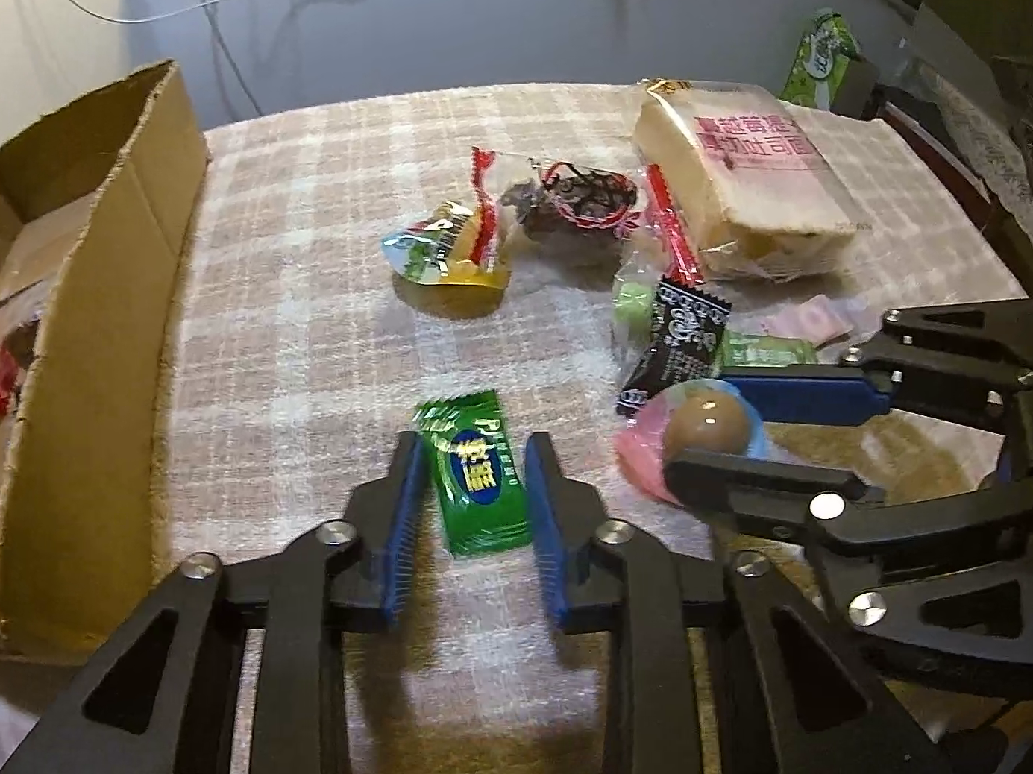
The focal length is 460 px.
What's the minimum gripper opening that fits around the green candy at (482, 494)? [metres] 0.022 m
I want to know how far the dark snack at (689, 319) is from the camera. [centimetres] 14.2 cm
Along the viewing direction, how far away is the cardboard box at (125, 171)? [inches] 4.5 in
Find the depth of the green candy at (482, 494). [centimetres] 11.5 cm
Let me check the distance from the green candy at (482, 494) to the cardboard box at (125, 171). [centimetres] 15.3 cm
